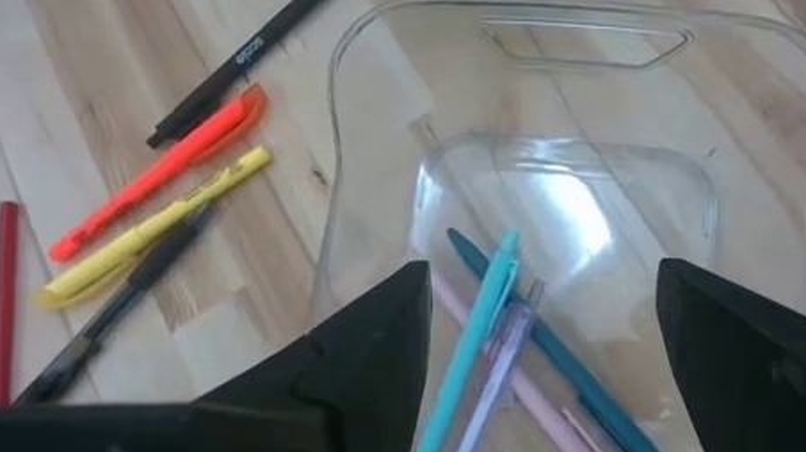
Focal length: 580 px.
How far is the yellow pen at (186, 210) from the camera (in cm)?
28.9
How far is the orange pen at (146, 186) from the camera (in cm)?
29.8
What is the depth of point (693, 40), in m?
0.30
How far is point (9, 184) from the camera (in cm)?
31.3
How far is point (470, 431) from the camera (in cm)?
25.7
